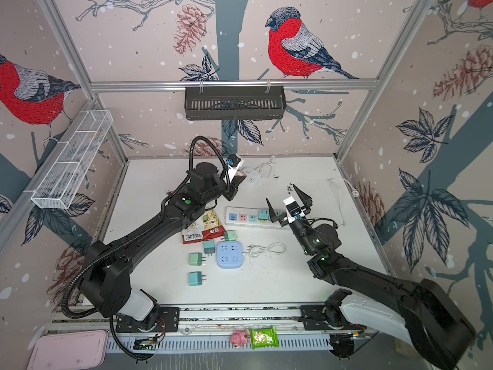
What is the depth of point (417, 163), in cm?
74.2
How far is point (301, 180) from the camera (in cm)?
113.1
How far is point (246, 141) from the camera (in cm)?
121.3
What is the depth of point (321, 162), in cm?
119.8
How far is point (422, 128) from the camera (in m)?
0.727
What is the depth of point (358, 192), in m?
1.103
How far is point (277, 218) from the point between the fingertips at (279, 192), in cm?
9.8
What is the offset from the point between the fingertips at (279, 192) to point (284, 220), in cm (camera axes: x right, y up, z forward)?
-0.3, -8.3, -6.1
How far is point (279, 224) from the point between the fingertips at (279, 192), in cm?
11.0
